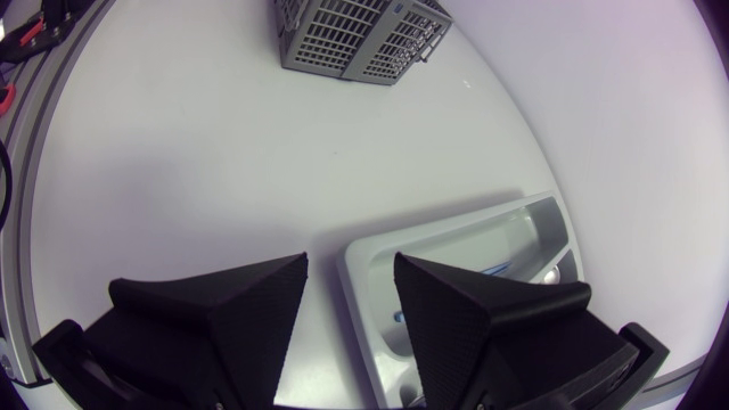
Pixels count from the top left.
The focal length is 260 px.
Question: Please tell me the depth of pixel <193, 136> as seen from the camera.
A) 164mm B) 252mm C) 600mm D) 389mm
Answer: A

Question: Find the distance between pixel <246, 157> and pixel <300, 346>.
A) 66mm B) 137mm
Answer: B

Question: 360mm — is pixel <246, 157> closer than that to the camera?
A) Yes B) No
Answer: A

Question: Please report the distance between the lens and pixel <300, 346>.
A) 95mm B) 141mm
Answer: B

